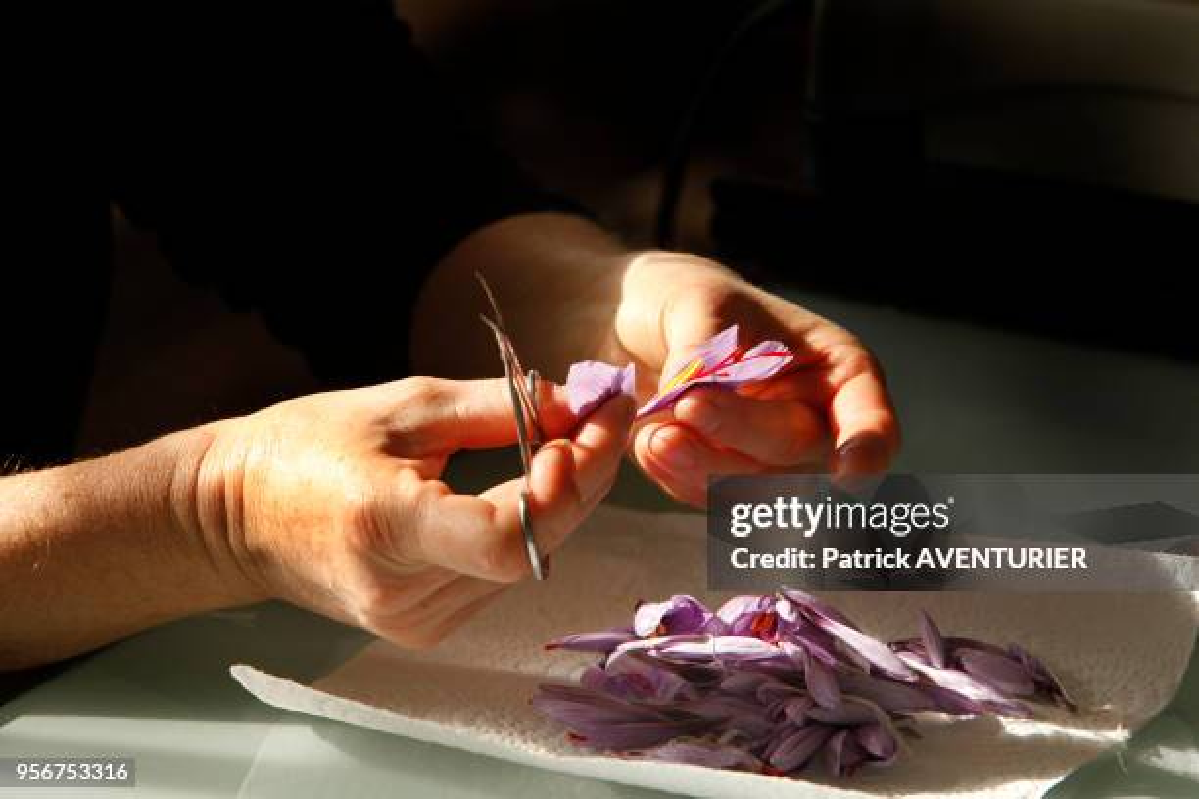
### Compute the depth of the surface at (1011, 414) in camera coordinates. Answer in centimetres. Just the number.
109.9

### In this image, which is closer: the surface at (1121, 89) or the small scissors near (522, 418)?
small scissors near (522, 418)

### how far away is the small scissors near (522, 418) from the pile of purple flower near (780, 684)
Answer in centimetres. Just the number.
12.6

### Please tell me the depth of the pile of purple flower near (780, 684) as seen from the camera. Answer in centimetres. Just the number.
81.7

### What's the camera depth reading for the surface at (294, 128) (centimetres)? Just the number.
115.9

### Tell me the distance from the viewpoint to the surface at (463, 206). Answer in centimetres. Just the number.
115.2

